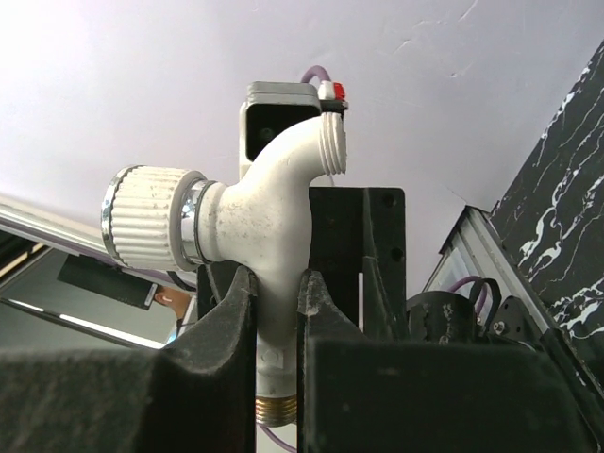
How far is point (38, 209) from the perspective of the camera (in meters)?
0.750

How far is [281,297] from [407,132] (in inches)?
21.01

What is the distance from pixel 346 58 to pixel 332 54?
2.1 centimetres

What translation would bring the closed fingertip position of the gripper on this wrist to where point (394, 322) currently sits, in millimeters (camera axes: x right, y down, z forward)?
(49, 25, 38)

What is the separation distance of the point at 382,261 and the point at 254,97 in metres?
0.111

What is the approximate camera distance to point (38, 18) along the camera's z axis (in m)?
0.601

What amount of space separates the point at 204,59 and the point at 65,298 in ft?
10.727

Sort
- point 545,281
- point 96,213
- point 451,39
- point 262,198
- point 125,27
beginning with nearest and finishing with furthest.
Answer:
point 262,198
point 545,281
point 451,39
point 125,27
point 96,213

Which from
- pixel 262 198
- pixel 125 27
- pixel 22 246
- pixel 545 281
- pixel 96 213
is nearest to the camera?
pixel 262 198

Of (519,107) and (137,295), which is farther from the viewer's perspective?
(137,295)

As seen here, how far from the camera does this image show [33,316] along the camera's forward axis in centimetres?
302.7

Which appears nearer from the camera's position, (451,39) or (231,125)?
(451,39)

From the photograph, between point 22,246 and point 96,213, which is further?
point 22,246

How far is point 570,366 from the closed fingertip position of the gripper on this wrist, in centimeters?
33.8

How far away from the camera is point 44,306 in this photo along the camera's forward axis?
123.94 inches

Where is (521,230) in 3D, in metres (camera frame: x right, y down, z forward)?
(0.271, 0.005, 0.500)

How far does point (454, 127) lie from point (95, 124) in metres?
0.565

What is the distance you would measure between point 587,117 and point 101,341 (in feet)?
11.135

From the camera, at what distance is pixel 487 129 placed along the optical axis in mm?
603

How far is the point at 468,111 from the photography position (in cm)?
59.4

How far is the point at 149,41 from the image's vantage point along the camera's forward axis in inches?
23.48

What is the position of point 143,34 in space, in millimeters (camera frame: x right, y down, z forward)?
(-229, -278, 593)

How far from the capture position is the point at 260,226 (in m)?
0.129

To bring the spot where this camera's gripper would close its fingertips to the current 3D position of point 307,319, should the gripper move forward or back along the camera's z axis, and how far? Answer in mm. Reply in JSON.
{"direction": "back", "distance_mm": 55}

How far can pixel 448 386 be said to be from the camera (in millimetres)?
31

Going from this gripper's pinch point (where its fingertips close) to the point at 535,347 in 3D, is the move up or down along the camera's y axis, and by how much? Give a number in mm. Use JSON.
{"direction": "down", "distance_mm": 97}

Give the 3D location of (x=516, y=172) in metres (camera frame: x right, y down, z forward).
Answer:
(0.317, -0.080, 0.598)
